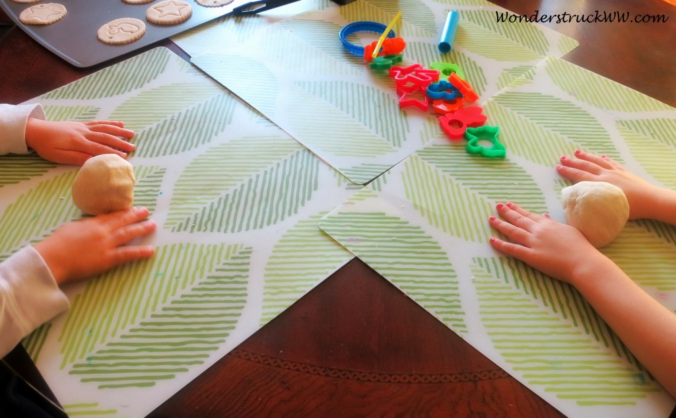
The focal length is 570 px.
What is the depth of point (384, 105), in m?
0.766
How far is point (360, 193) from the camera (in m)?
0.653
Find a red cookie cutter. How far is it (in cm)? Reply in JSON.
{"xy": [461, 121], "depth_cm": 73.4}
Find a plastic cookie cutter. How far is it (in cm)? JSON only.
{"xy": [361, 28], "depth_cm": 88.7}
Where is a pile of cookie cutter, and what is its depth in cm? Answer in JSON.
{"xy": [429, 88], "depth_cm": 76.8}
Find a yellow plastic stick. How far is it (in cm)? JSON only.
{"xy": [385, 34], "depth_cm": 83.0}
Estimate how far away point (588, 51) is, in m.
0.857
